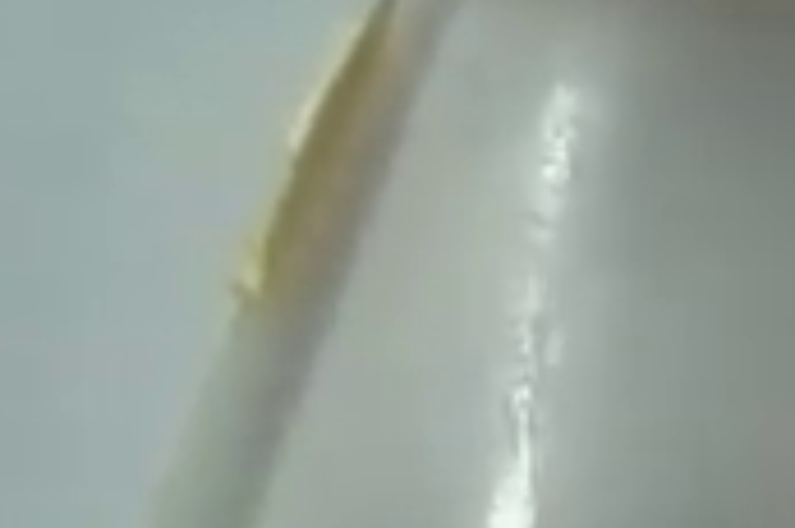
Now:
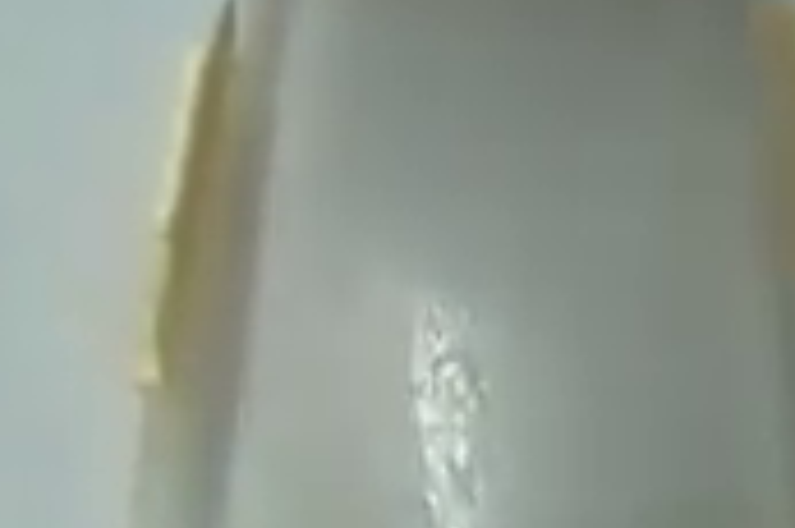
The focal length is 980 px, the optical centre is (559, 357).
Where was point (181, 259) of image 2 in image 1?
[301, 204]
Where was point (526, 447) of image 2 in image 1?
[579, 422]
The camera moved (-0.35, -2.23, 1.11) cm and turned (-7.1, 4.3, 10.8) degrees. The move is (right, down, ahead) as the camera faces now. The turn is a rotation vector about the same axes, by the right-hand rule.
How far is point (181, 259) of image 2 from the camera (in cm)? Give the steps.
In image 1: (301, 204)
Lens distortion: too large to triangulate
Estimated depth ≈ 15.6 cm
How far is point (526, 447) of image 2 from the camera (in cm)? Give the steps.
In image 1: (579, 422)
Lens distortion: small
Without the rotation = (579, 422) rotated by (7.1, -4.3, -10.8) degrees = (506, 303)
Shift in y = 303 - 447 = -144 px
Pixels from centre = 303 - 357 = -54 px
Depth = (focal length * move down - pixels from centre * move ahead) / shift = (980 * (-2.23) - (-54) * 1.11) / (-144) = (-2185.4 - (-59.94)) / (-144) = -2125.46 / (-144) = 14.8 cm
